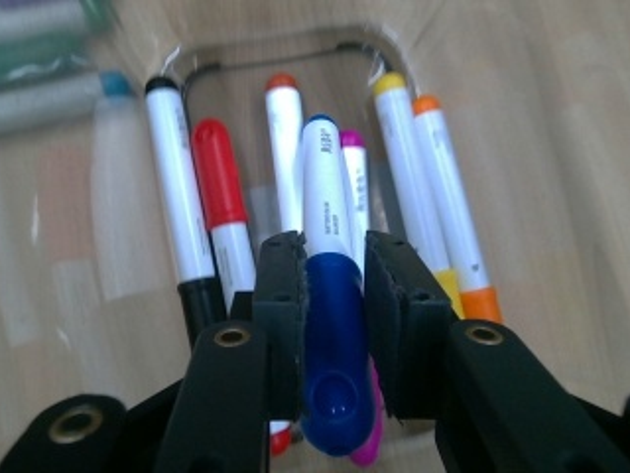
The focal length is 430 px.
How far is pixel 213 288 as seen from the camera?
16.7 centimetres

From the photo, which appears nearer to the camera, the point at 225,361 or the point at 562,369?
the point at 225,361

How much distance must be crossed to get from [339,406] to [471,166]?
6.28 inches

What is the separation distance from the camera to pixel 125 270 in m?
0.182

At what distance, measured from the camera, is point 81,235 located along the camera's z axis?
7.14 inches

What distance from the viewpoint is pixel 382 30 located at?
0.214m

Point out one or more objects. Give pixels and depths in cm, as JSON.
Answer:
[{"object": "dark blue marker", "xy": [331, 326], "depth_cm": 8.9}]

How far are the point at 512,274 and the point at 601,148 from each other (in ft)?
0.271

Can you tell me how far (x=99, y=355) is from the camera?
0.574ft

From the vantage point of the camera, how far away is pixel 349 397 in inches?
3.28

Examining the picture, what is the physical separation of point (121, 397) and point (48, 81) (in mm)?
141

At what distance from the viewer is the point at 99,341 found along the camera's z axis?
17.6 cm

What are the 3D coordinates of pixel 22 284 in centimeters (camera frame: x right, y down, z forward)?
(-12.4, 2.0, 17.5)

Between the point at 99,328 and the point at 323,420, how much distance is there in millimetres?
133

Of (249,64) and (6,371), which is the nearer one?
(6,371)

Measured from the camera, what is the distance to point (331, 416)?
3.25 inches

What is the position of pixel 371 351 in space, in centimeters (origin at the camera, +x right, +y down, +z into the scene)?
(1.1, 2.4, 8.8)

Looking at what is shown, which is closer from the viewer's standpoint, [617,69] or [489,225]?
[489,225]
